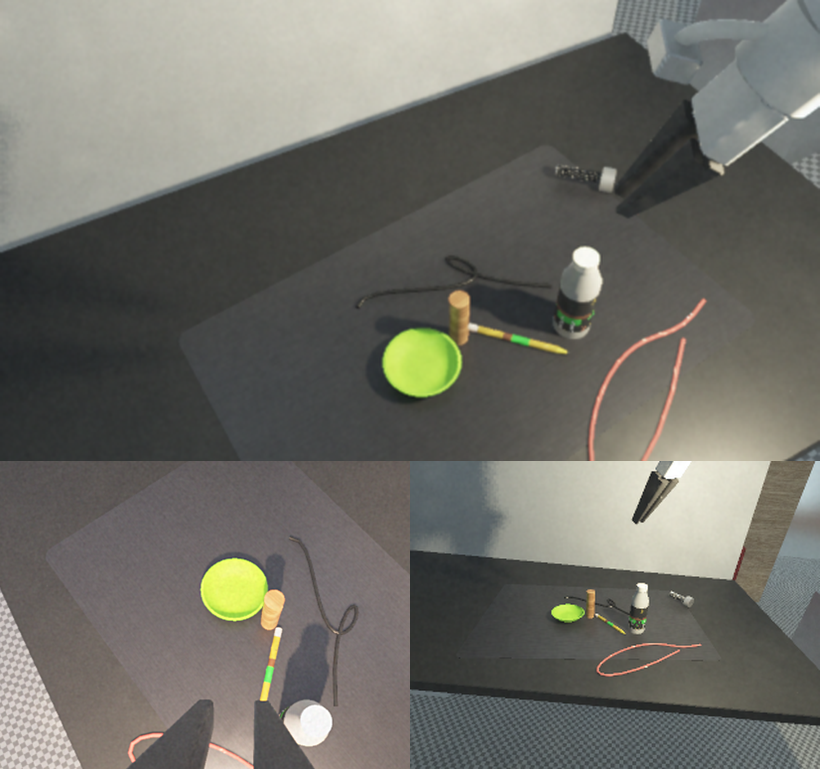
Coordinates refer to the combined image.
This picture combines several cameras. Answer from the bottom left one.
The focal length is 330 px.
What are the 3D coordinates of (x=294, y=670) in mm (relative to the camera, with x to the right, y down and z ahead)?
(130, 80, 462)

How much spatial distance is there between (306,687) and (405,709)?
0.466 ft

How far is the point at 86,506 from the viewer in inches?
23.51

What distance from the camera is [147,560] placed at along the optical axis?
0.550 m

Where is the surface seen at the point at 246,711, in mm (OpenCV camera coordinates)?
(59, 135, 451)

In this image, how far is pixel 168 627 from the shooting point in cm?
50.6

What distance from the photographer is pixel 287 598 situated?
50.1 cm

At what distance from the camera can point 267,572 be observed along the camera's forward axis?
520 mm

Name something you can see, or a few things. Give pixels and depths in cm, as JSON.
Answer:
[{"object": "bottle", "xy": [308, 721], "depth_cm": 30.4}, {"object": "cylinder", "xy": [272, 609], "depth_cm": 41.0}, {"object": "bowl", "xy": [234, 589], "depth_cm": 51.1}, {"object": "pen", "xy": [271, 664], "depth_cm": 46.0}]

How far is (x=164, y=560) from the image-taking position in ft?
1.791

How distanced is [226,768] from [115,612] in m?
0.281

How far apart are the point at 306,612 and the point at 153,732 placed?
282 mm

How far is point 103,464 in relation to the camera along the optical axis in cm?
62.4

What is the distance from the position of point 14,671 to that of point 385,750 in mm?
1431

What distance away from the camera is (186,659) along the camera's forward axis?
0.486 m
